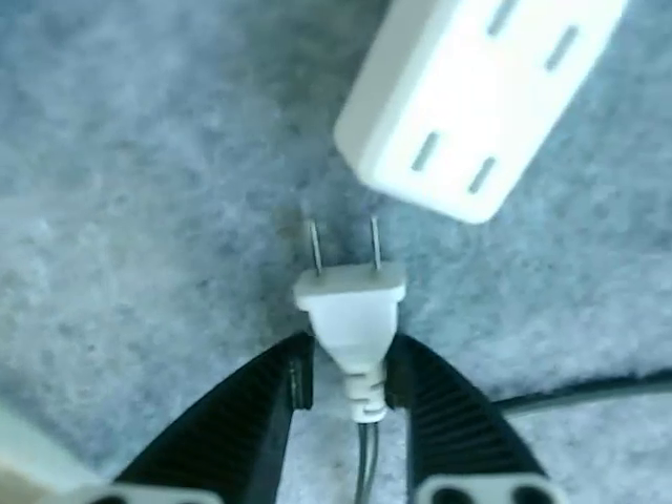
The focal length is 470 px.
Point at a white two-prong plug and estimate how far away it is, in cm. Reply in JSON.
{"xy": [351, 299], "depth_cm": 10.4}
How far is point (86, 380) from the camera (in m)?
0.126
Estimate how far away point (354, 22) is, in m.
0.085
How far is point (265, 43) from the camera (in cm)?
8.7
